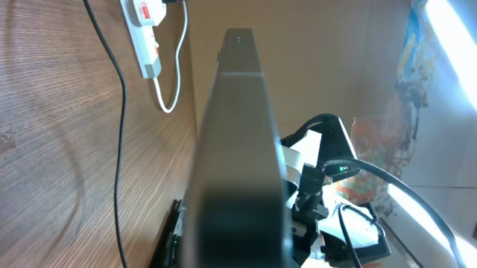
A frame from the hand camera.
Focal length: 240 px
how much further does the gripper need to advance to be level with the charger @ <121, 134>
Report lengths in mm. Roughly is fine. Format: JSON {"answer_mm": 259}
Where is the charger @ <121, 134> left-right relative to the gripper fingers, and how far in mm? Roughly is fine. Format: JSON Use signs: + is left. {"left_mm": 180}
